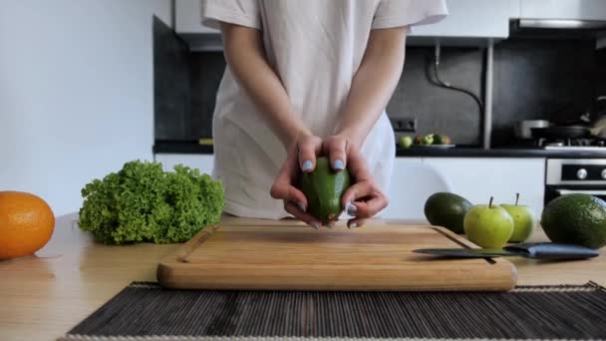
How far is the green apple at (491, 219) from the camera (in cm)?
72.5
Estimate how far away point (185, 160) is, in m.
2.184
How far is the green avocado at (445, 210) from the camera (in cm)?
87.8
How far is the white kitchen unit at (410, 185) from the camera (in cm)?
143.5
